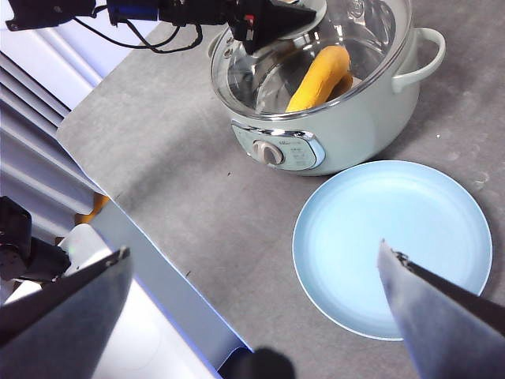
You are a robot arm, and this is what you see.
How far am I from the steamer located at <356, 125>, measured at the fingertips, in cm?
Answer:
Roughly 28.9 cm
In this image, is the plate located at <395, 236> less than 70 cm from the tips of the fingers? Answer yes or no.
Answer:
Yes
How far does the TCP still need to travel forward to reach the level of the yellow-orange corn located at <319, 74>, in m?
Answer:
Roughly 0.358 m
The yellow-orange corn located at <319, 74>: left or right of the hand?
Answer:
Right
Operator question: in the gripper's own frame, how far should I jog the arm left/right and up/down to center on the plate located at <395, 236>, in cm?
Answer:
15.4 cm to the right / 12.2 cm down
